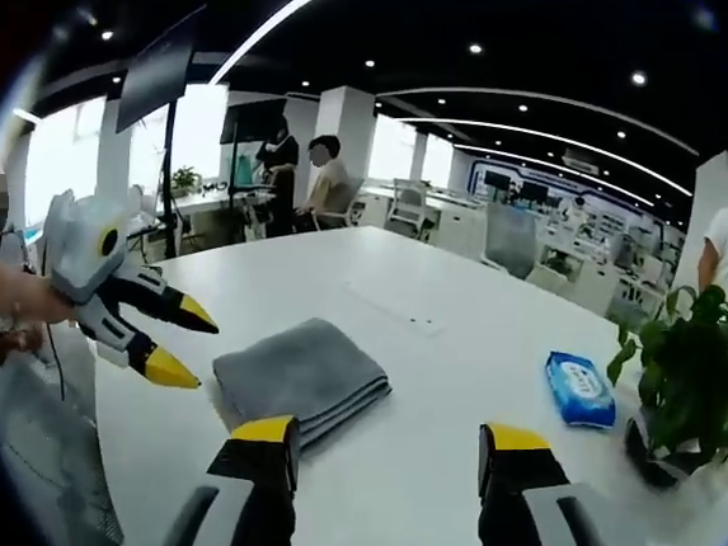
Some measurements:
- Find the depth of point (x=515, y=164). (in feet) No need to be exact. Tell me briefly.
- Close to 18 ft.
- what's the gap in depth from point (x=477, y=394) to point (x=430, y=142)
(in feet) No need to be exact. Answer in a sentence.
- It's 18 ft deeper.
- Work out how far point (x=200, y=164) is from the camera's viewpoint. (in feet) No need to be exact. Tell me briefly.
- Close to 11 ft.
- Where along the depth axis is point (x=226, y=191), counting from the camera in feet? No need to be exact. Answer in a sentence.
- It's about 9 ft away.
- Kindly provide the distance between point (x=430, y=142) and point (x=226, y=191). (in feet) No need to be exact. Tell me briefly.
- 16 ft or so.
